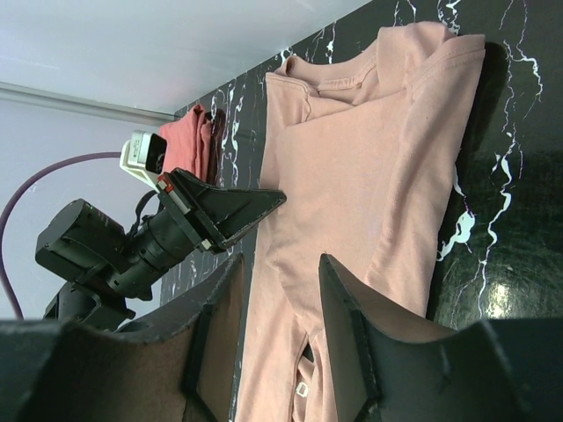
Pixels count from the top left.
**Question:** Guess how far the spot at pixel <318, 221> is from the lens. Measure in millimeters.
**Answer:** About 324 mm

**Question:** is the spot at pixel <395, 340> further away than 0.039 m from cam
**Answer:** Yes

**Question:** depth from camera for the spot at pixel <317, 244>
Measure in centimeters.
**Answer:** About 32.0 cm

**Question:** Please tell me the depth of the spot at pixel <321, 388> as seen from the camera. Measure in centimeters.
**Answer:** About 28.8 cm

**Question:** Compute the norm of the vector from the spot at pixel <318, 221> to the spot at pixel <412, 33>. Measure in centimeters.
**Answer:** About 16.8 cm

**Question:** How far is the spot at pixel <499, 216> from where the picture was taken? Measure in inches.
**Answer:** About 7.8 in

